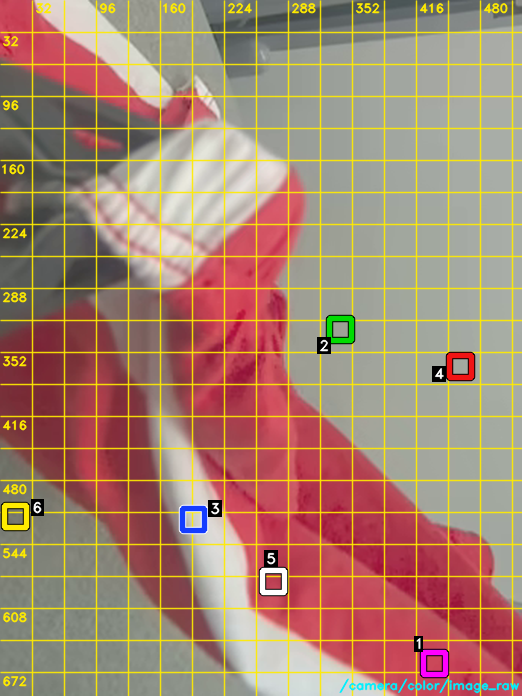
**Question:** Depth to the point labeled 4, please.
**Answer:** roughly 92.5 cm

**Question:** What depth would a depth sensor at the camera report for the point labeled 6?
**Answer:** roughly 31.5 cm

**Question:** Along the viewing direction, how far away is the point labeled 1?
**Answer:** roughly 18.9 cm

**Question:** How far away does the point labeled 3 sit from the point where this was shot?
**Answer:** roughly 13.7 cm

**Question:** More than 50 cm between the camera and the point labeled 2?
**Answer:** yes

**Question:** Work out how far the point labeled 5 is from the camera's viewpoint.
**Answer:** roughly 16.2 cm

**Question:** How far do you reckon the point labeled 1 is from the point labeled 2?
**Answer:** roughly 79.2 cm

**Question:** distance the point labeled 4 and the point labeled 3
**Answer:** roughly 82.7 cm

